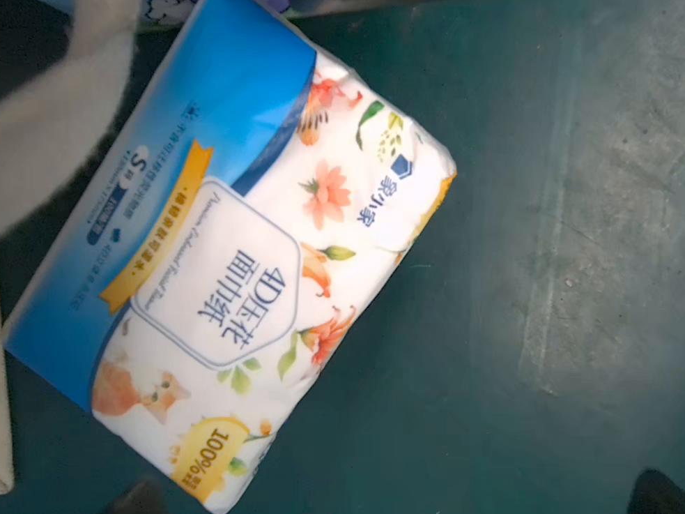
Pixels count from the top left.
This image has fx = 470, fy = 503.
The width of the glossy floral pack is 8.0 centimeters.
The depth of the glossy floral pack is 12.5 centimeters.
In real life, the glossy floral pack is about 11.6 centimeters long.
